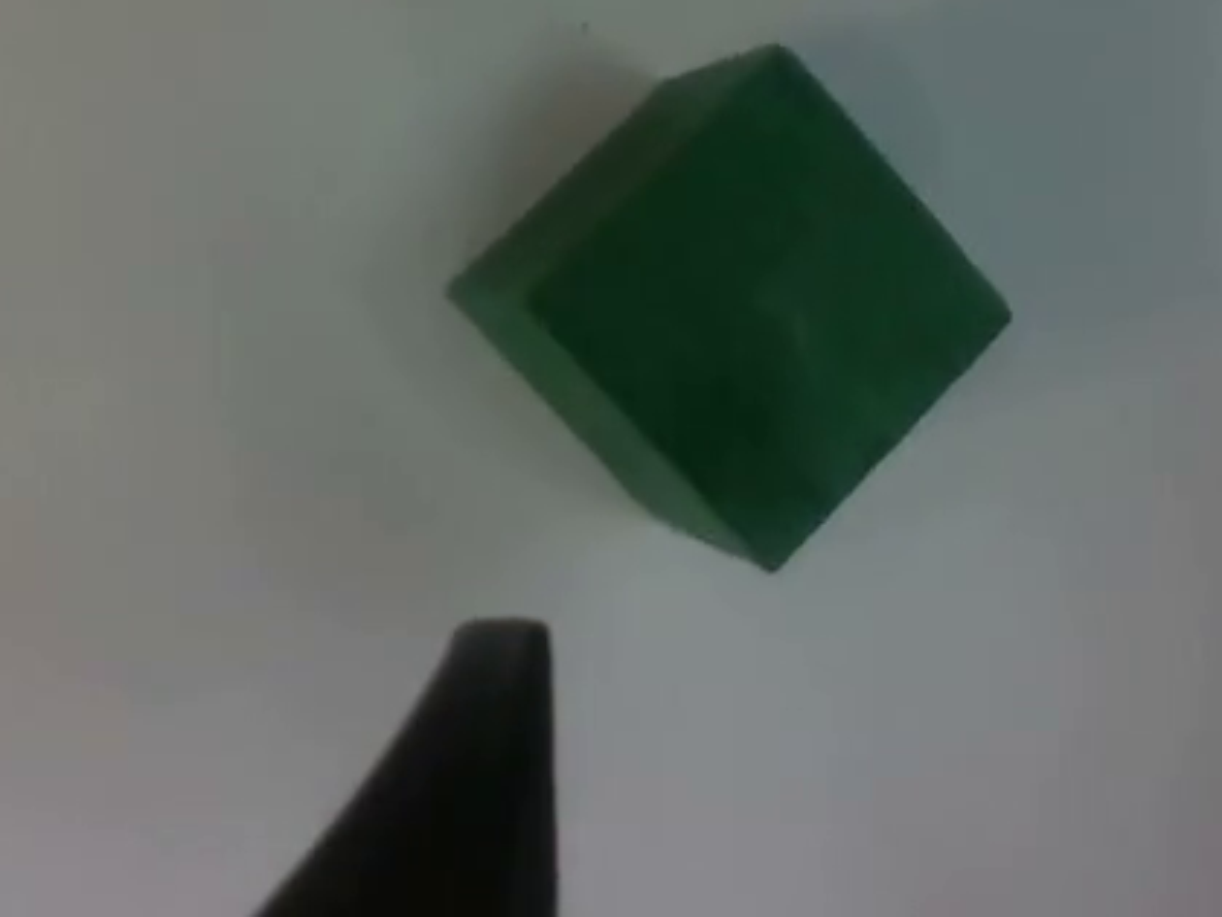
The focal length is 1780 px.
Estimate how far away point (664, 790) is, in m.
0.269
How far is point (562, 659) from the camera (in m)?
0.265
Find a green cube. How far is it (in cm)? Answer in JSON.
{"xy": [731, 298], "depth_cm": 22.3}
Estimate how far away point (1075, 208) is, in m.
0.293
